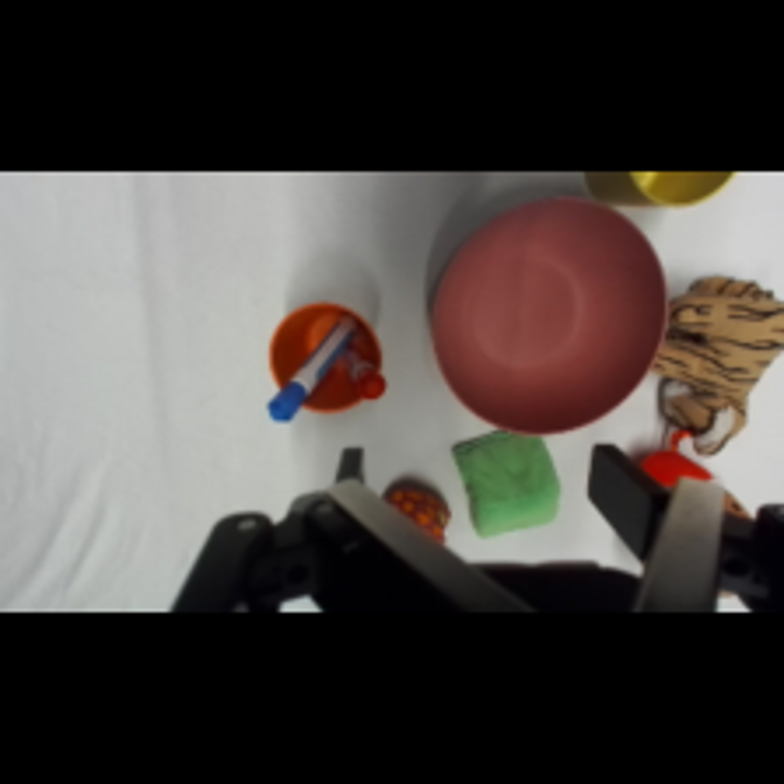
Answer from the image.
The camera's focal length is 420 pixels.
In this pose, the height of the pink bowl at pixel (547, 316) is 2 in.
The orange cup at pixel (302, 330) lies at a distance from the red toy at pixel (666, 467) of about 14 in.
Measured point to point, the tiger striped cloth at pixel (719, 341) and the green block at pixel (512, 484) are 8 in apart.
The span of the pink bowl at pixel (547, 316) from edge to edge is 7 in.
